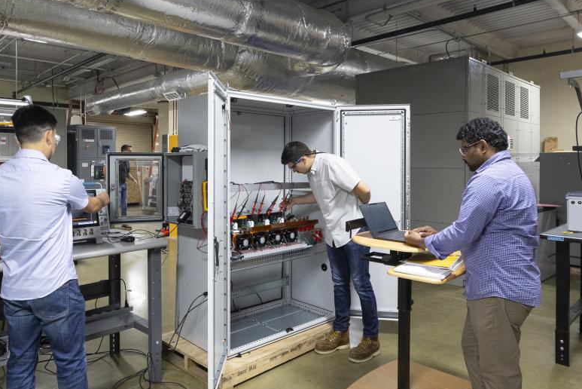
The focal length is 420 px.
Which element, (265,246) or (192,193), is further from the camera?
(265,246)

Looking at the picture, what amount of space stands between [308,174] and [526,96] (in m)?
4.45

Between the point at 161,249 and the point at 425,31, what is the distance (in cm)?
543

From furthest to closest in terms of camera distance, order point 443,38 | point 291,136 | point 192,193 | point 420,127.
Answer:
point 443,38, point 420,127, point 291,136, point 192,193

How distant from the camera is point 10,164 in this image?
5.57 feet

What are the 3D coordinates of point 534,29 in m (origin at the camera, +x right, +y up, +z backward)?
(3.67, 2.50, -6.69)

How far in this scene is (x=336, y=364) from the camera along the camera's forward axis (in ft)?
9.43

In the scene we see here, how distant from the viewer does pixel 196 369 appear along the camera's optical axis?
267cm

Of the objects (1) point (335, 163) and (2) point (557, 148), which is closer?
(1) point (335, 163)

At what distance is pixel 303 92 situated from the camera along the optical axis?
517 cm

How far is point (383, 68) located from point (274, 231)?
345 centimetres

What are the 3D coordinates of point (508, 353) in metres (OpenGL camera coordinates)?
(0.89, -0.65, -1.80)

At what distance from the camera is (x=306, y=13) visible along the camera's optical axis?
3.51m

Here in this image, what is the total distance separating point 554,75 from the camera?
759cm

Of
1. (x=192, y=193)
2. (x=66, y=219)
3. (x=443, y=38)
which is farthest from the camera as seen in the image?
(x=443, y=38)

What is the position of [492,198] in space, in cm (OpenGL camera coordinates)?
(81, -2, -177)

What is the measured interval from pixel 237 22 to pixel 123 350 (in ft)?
8.28

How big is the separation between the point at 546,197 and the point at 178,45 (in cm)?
479

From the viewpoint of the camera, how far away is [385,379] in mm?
2404

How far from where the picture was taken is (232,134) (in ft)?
10.8

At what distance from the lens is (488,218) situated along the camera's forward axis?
5.85ft

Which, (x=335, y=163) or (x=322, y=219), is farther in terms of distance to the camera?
(x=322, y=219)

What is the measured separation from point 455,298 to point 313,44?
2846mm
